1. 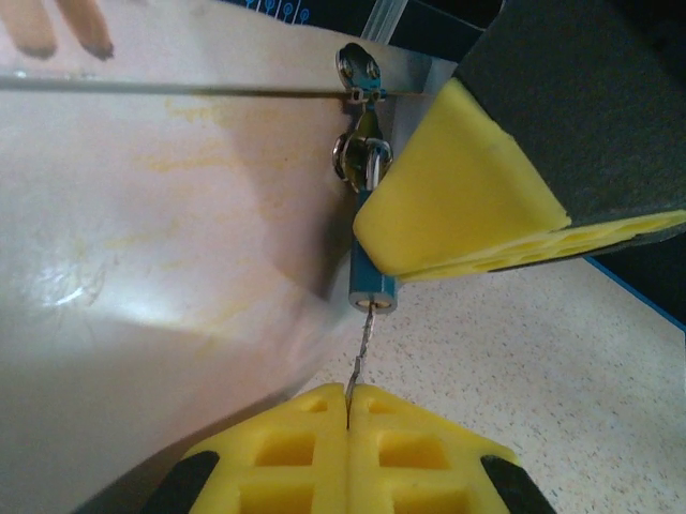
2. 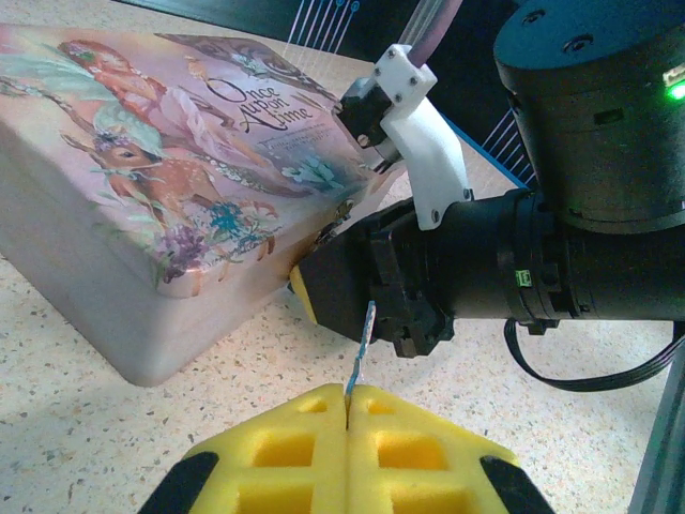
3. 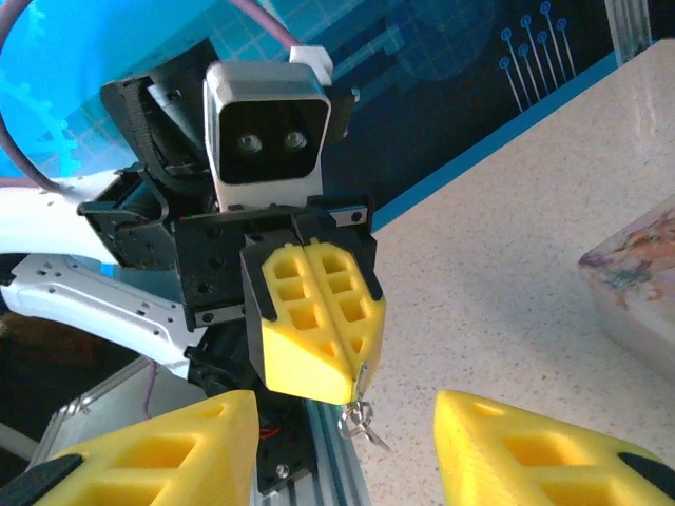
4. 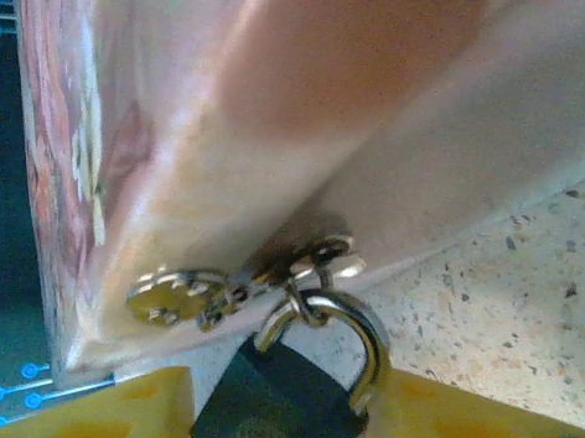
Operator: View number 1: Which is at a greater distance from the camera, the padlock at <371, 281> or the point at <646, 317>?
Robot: point at <646, 317>
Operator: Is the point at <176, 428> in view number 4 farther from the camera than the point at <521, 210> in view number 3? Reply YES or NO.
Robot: NO
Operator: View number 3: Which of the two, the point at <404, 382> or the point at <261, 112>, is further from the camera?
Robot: point at <404, 382>
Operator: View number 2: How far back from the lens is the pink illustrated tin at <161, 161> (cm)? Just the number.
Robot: 18.5
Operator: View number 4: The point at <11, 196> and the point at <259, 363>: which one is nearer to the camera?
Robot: point at <259, 363>
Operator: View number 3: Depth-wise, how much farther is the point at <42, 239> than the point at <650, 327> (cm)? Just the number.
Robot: 4.9
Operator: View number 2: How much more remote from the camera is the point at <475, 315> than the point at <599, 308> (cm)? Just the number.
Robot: 3.5
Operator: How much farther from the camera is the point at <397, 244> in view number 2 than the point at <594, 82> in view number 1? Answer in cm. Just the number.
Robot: 10.3
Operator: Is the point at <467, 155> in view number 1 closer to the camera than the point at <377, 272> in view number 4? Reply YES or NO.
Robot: YES
